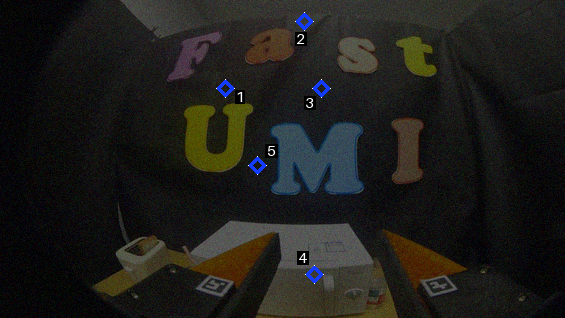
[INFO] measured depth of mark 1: 78.4 centimetres.
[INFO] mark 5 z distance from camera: 73.4 centimetres.
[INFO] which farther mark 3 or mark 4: Mark 3.
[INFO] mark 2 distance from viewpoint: 79.0 centimetres.
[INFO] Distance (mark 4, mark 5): 47.3 centimetres.
